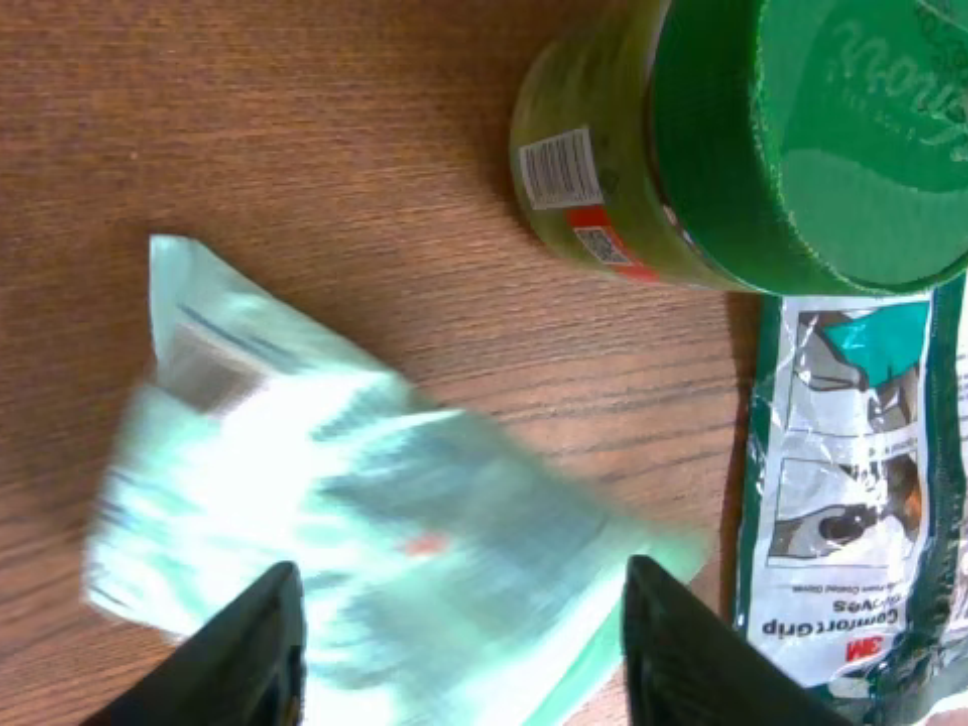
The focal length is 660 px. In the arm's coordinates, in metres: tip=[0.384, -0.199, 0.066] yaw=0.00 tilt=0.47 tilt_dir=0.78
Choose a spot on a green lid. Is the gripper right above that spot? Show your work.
Green lid: at (854, 111)
Spot straight below the gripper: (370, 471)
Offset right in the image ≈ 0.059 m
Offset up in the image ≈ 0.071 m
Image right, in the arm's axes = (cos(yaw), sin(yaw)) = (cos(0.00), sin(0.00)) = (1.000, 0.000)
Image up, in the arm's axes = (-sin(yaw), cos(yaw)) = (0.000, 1.000)
Move = offset right × image right + offset up × image up = 0.059 × (1.000, 0.000) + 0.071 × (0.000, 1.000) = (0.059, 0.071) m
Goal = tip + move = (0.384, -0.199) + (0.059, 0.071) = (0.443, -0.128) m
Distance to move = √(0.059² + 0.071²) = 0.092 m
Lined up (within 0.02 m)? 0.092 ≥ 0.02, so no
